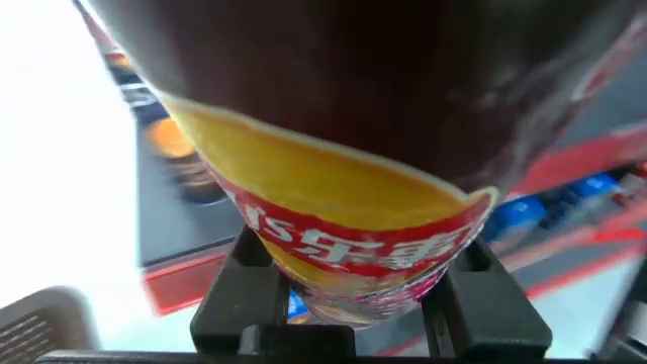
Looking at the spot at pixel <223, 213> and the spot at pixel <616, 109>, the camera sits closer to the spot at pixel <223, 213>.
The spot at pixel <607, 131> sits 404 mm from the camera.
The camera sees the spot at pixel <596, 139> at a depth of 395 mm.
